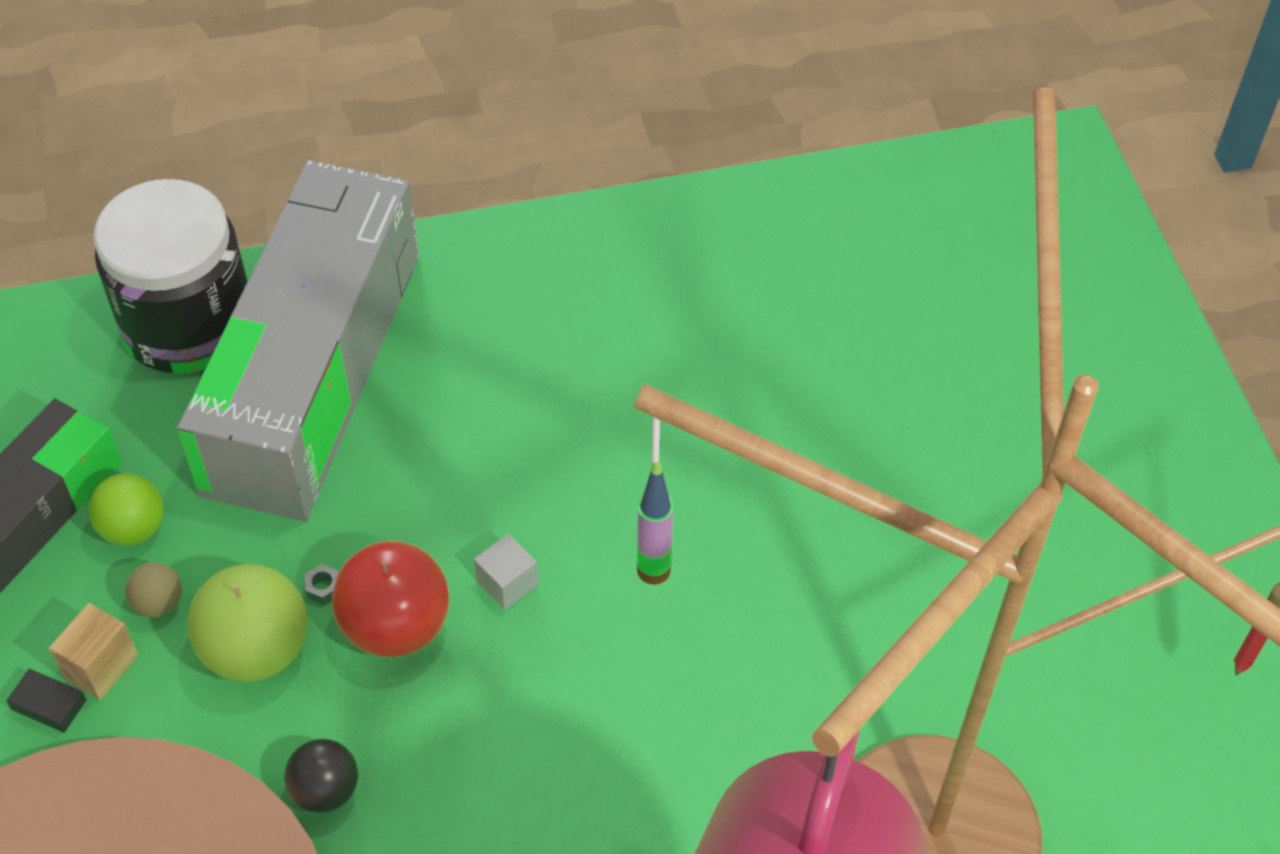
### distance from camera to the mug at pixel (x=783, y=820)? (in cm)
around 70.5 cm

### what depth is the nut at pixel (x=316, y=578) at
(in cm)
around 112.8 cm

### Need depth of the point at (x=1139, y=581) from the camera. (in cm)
around 113.7 cm

